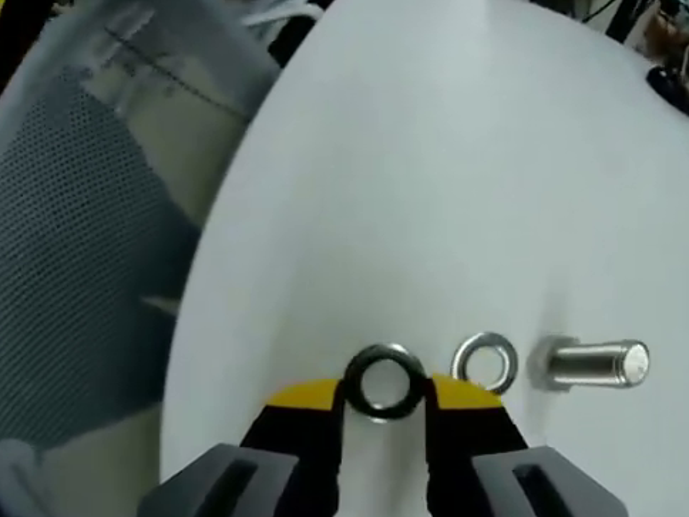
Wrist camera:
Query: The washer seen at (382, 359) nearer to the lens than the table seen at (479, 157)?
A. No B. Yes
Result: B
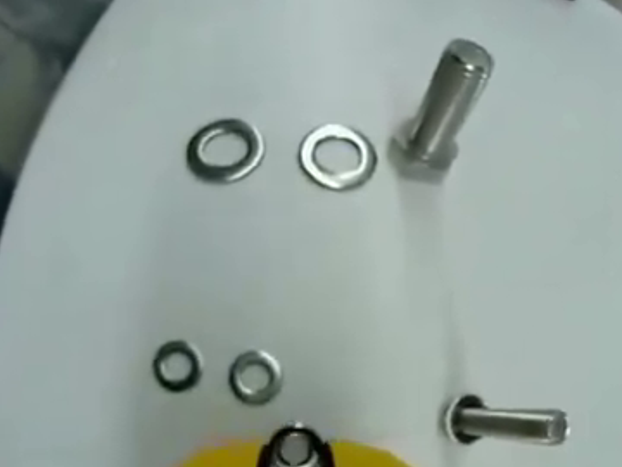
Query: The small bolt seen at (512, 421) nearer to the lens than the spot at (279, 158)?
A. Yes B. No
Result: A
